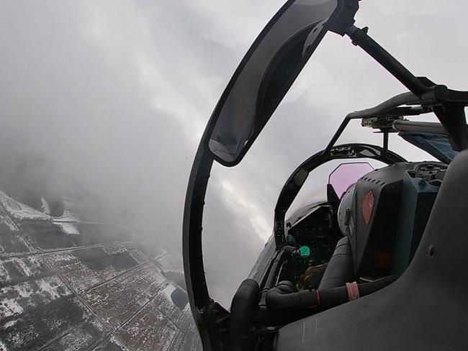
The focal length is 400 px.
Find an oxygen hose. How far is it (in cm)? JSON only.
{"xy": [322, 295], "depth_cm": 117.0}
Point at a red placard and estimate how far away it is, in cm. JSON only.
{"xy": [367, 207], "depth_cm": 139.9}
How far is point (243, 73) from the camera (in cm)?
106.9
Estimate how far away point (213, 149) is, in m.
1.08
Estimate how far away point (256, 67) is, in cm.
106.6
